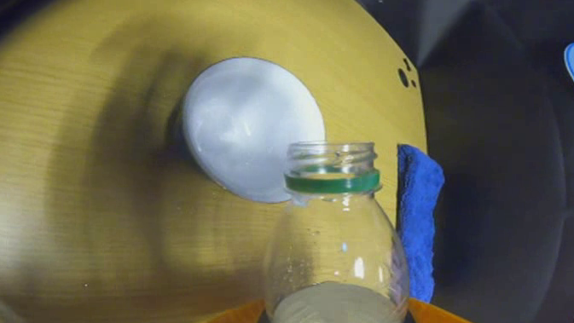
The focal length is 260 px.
Not the pixel distance, the real one: how far is point [211, 273] from point [326, 247]? 85 millimetres
In this image, which is closer: point [349, 198] or point [519, 126]? Point [349, 198]
how far away is point [327, 222] from the camera in this shot 91 millimetres
How far does point [177, 229] lie from the point of view of this shot? 128 millimetres
So how far away from us is point [211, 273] in this picture? 134 millimetres
Looking at this photo, what's the depth of point [468, 89]? 419 millimetres
